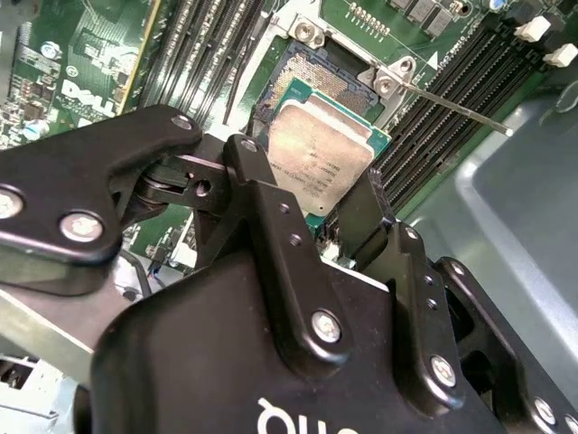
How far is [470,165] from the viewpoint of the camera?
0.203 m

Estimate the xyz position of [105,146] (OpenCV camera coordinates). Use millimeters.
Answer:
(-41, -16, 81)

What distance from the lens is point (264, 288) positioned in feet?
0.244

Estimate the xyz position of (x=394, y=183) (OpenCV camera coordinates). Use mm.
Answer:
(63, -19, 211)

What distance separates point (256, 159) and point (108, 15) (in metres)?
0.114

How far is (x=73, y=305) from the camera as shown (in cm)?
6.2

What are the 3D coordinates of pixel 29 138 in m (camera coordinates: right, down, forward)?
(-0.138, -0.041, 0.190)

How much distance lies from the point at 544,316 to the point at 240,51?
170 millimetres

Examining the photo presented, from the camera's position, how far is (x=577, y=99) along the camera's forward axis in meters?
0.159

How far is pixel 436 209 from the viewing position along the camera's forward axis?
8.30 inches

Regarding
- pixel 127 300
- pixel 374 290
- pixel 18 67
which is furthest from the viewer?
pixel 18 67

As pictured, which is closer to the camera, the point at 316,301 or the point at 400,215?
the point at 316,301

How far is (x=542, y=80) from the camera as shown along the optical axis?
0.179m

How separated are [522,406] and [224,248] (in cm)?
8.2

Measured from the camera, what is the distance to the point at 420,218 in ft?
0.723

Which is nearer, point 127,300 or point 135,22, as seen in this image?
point 127,300

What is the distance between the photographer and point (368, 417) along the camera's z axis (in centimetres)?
6.3

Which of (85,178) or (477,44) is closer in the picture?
(85,178)

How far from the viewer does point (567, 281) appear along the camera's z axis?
0.435 feet

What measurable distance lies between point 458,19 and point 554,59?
0.045m

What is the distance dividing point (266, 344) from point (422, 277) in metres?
0.055

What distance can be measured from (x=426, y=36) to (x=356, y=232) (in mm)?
102

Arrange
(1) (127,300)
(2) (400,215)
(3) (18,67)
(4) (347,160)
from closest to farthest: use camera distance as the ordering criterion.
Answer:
1. (1) (127,300)
2. (4) (347,160)
3. (3) (18,67)
4. (2) (400,215)
